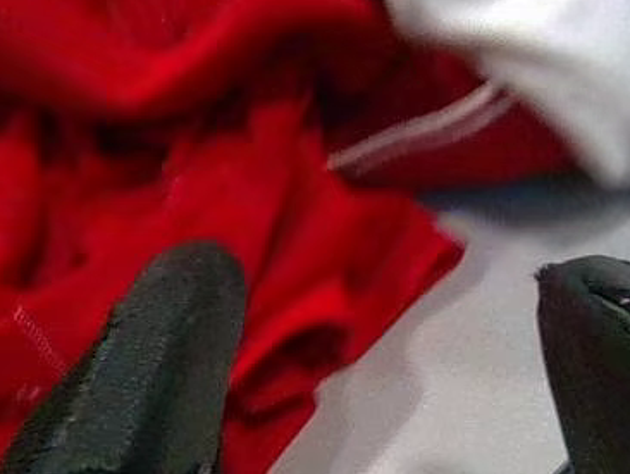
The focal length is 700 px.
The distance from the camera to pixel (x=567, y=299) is 89 mm.
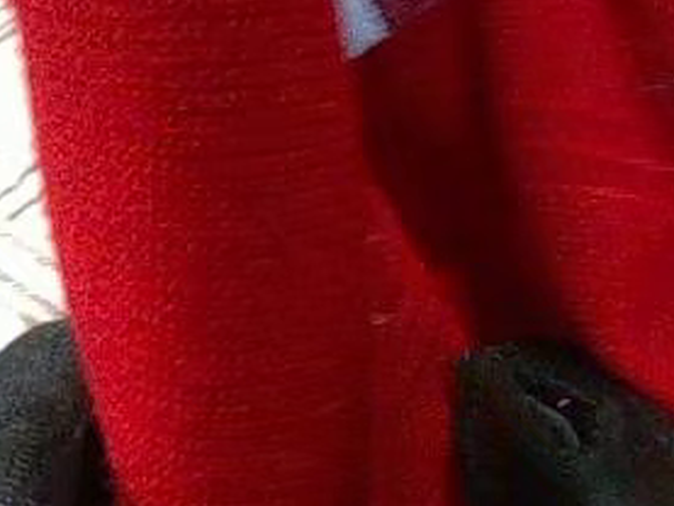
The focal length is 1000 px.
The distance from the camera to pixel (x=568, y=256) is 88 mm.
